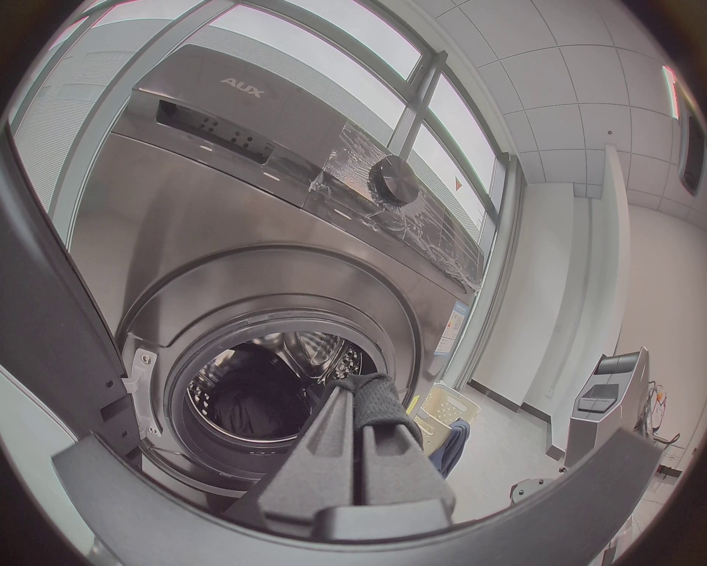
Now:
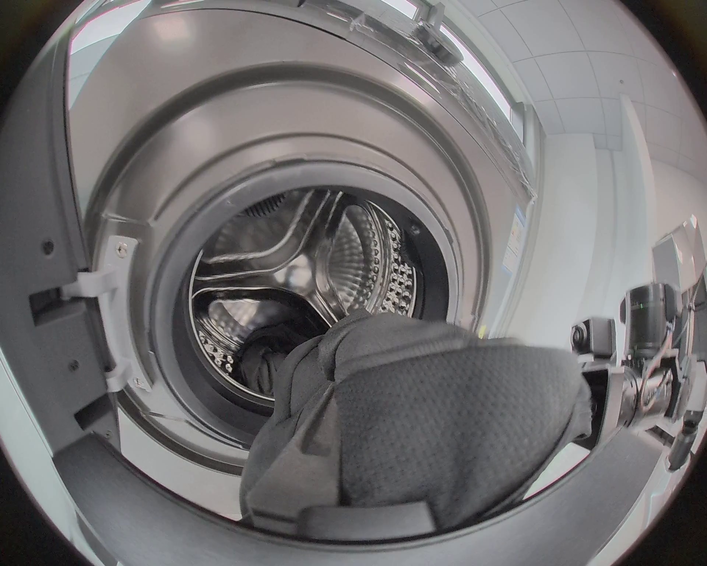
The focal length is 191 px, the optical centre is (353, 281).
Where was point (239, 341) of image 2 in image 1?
[215, 379]
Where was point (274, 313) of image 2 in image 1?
[247, 357]
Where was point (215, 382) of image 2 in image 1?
[201, 426]
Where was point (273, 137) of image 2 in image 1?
[247, 298]
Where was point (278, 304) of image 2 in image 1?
[252, 352]
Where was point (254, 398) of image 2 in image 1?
[227, 438]
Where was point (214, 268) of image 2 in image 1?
hidden
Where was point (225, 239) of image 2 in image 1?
hidden
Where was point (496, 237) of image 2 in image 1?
[428, 334]
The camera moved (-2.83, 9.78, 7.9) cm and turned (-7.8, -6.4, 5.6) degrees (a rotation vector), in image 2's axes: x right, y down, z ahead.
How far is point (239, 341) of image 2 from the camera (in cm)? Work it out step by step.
In image 1: (215, 379)
Lens distortion: too large to triangulate
Estimated depth ≈ 41.8 cm
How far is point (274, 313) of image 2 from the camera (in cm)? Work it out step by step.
In image 1: (247, 357)
Lens distortion: too large to triangulate
Estimated depth ≈ 43.7 cm
